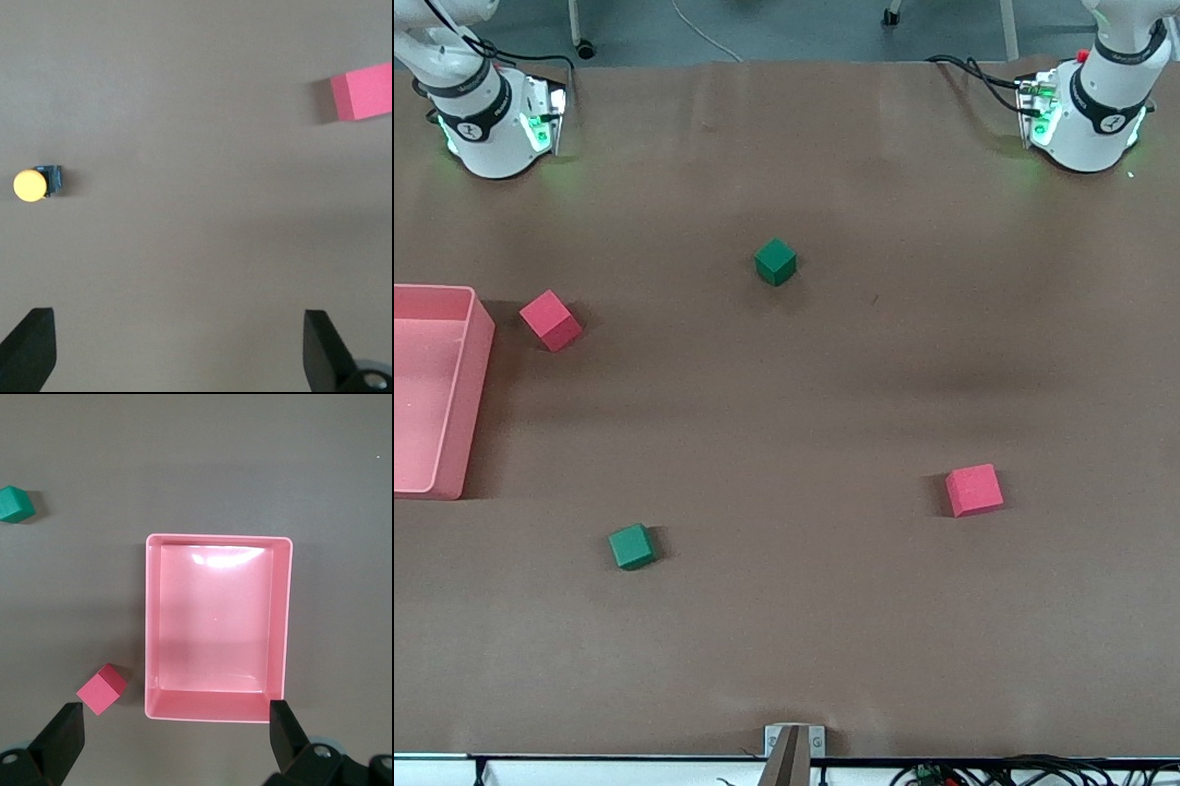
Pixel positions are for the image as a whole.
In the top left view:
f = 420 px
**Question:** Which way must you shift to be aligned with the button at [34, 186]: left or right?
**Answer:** Left, that's it.

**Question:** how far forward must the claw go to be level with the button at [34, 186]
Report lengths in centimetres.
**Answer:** About 34 centimetres, forward only.

